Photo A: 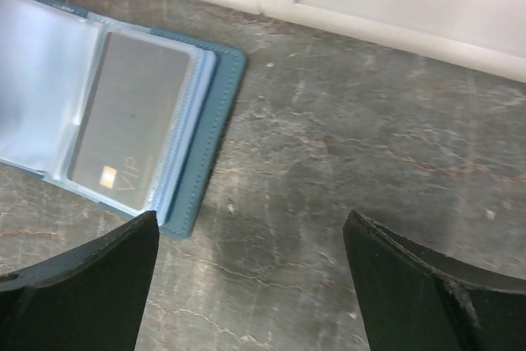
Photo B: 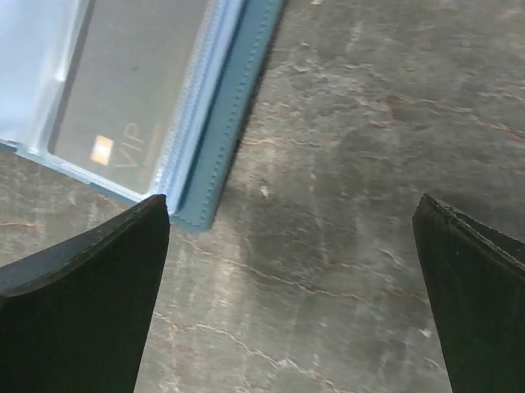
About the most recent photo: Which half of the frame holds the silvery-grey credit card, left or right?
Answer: left
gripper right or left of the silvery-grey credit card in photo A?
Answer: right
